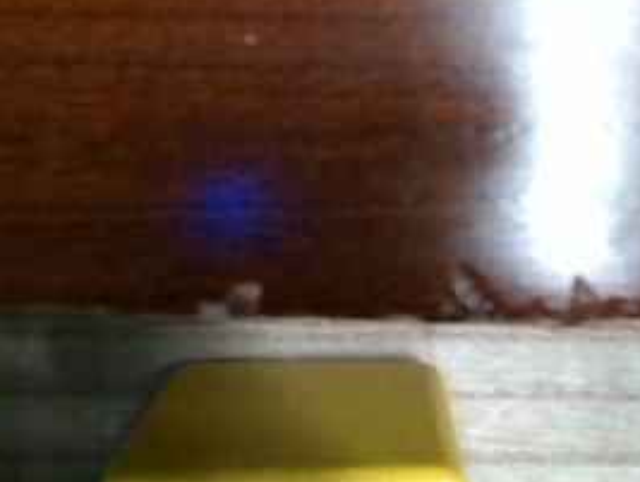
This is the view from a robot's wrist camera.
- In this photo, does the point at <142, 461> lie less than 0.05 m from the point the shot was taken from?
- No.
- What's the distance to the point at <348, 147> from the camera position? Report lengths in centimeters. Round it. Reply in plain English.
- The point at <348, 147> is at a depth of 9 cm.
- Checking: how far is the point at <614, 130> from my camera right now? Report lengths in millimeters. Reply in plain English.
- Measured from the camera, the point at <614, 130> is 89 mm away.
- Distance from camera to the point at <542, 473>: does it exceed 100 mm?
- Yes.
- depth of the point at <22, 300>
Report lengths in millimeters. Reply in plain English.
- The point at <22, 300> is at a depth of 89 mm.
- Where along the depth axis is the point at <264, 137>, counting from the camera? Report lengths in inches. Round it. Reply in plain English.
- The camera is separated from the point at <264, 137> by 3 in.
